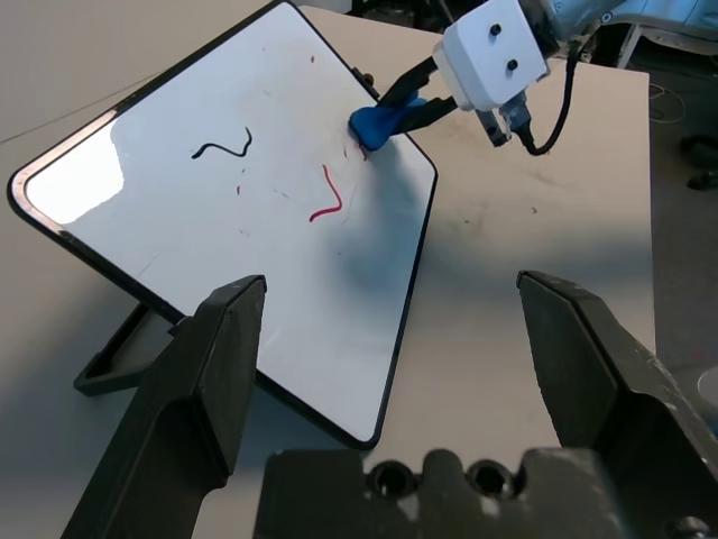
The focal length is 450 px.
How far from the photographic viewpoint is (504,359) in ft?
0.905

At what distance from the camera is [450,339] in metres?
0.284

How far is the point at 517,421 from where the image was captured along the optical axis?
24.6cm

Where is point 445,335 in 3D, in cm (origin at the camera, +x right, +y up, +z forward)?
(5.6, -4.0, 28.7)

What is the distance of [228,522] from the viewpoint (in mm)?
195

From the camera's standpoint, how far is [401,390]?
25.4 cm

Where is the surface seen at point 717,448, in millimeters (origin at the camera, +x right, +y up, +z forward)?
(50, -24, 61)

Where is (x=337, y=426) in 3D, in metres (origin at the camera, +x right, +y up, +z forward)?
(-0.011, -0.075, 0.218)

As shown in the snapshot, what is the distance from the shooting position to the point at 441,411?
246 mm

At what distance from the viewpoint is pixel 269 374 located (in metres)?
0.202

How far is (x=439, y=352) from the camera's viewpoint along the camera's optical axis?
0.276 metres

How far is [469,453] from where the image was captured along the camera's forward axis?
229mm
